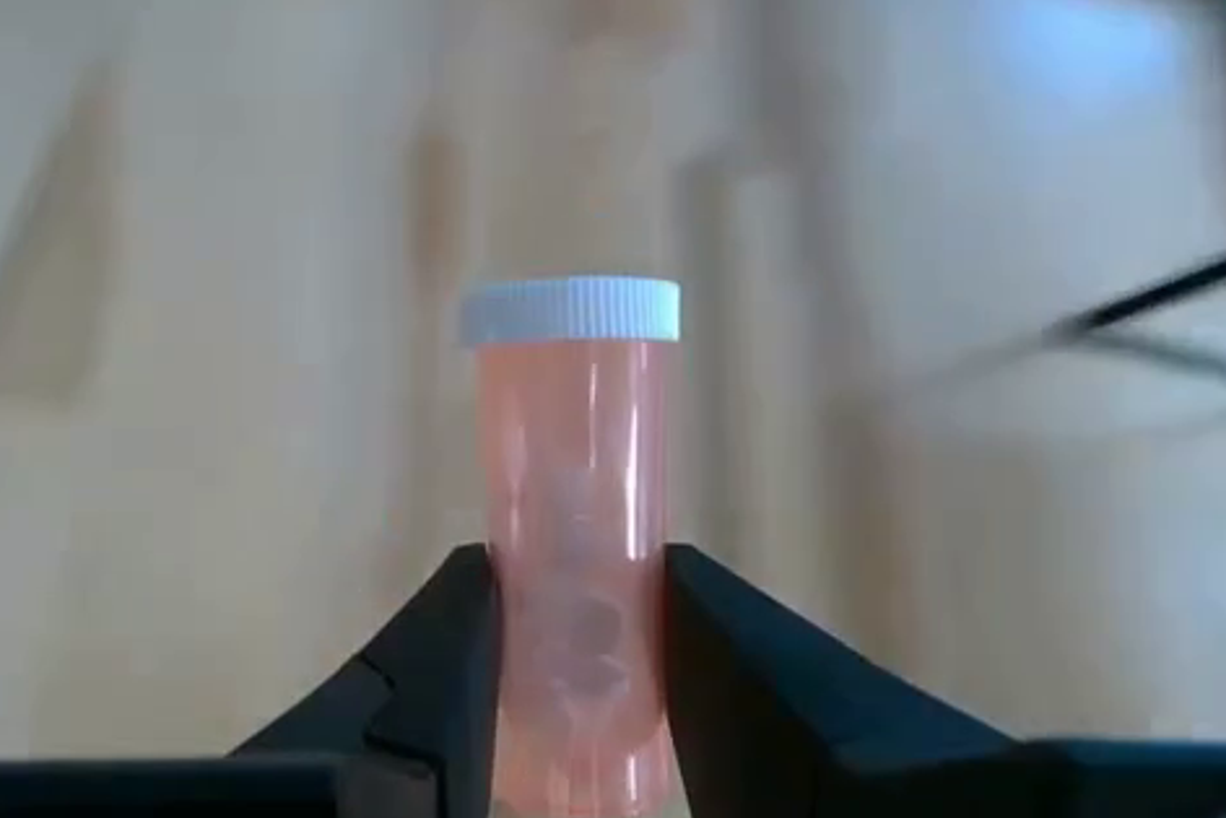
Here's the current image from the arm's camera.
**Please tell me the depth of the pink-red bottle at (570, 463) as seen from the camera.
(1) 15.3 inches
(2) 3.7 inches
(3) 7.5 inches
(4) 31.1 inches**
2

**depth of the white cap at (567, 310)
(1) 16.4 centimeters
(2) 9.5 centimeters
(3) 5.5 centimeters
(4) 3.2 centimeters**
2

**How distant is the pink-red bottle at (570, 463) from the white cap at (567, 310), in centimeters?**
1.7 centimeters

